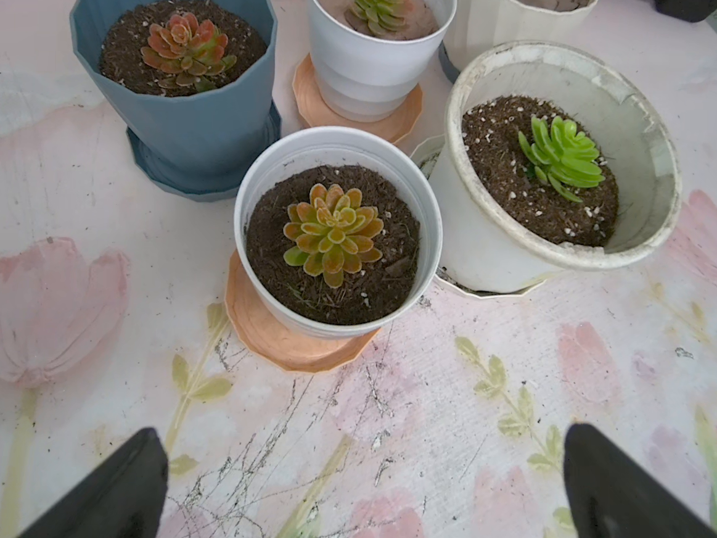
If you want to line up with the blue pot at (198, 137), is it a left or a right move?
left
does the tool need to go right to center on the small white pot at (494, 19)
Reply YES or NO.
YES
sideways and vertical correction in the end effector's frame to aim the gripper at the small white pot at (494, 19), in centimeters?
12 cm to the right / 7 cm up
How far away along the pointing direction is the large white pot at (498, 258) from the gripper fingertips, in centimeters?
19 cm
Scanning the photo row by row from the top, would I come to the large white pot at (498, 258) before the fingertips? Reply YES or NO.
YES
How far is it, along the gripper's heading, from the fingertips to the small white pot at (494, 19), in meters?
0.35 m
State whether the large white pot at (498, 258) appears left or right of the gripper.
right
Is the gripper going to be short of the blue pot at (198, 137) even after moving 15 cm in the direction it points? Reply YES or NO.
YES
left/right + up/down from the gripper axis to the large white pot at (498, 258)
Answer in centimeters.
9 cm to the right / 7 cm down
